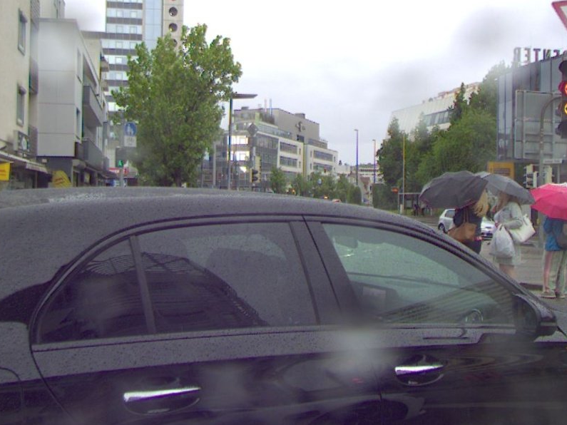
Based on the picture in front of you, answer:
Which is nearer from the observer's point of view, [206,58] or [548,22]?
[548,22]

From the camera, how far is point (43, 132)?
103 ft

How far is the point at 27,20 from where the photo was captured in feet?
98.5

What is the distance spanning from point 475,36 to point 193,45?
21968mm

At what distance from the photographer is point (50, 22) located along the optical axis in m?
31.2

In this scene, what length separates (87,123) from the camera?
152 feet

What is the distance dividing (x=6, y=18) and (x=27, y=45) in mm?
6939

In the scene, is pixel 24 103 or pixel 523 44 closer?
pixel 523 44

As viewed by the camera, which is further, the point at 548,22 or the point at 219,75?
the point at 219,75

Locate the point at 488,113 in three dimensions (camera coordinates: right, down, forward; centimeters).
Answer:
(2124, -997, 7452)

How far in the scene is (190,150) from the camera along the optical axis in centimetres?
3033

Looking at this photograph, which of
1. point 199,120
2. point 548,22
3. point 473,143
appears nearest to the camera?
point 548,22

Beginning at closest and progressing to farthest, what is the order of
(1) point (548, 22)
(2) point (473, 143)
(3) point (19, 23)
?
(1) point (548, 22) → (3) point (19, 23) → (2) point (473, 143)

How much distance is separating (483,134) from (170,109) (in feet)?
151

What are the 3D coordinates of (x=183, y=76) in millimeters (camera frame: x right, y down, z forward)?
(-4478, -5810, 30682)

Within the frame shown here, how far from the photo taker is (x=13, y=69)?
25.9m

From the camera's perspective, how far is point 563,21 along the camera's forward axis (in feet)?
33.5

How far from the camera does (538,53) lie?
10296 millimetres

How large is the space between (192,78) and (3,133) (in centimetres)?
903

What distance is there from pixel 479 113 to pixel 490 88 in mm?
7075

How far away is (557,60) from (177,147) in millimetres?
22400

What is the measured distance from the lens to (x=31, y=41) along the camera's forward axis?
30.9m

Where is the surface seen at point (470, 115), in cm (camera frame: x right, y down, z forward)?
(1796, -910, 6925)
